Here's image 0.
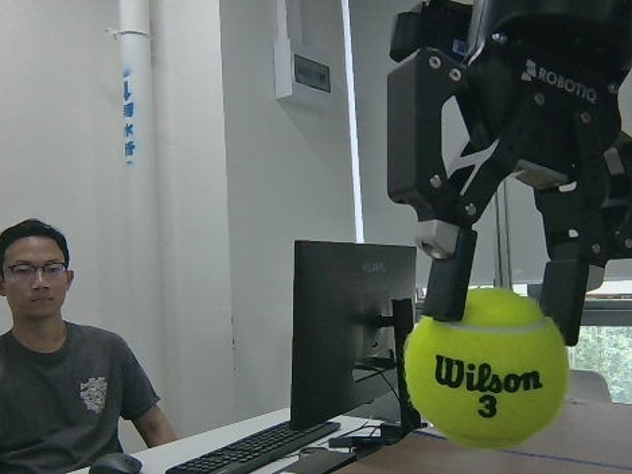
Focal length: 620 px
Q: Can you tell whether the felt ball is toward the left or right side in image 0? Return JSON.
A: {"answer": "right"}
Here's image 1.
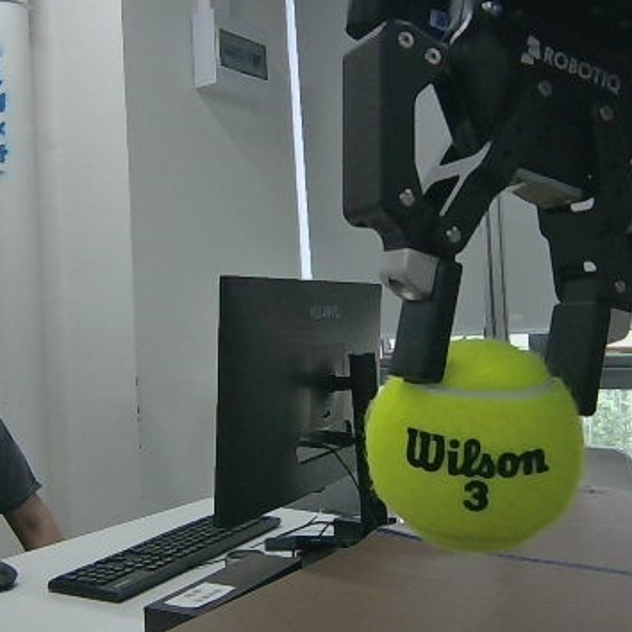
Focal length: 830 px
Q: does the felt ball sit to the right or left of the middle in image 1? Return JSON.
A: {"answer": "right"}
